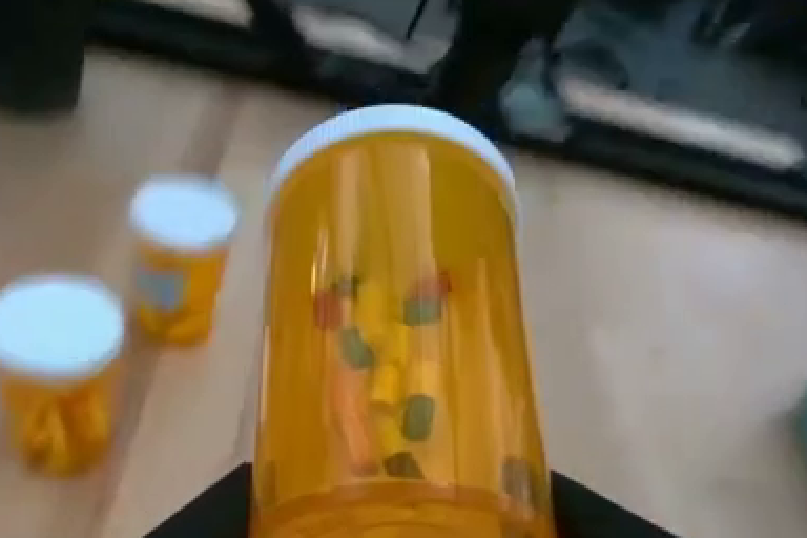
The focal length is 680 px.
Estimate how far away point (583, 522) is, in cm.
8.2
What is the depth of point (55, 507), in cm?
25.4
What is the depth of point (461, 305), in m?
0.090
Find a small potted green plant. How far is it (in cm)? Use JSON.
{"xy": [22, 24], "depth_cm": 37.3}
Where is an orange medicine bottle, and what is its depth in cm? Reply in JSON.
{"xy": [404, 524], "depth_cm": 7.8}
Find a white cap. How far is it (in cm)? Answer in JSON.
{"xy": [53, 324], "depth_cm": 22.9}
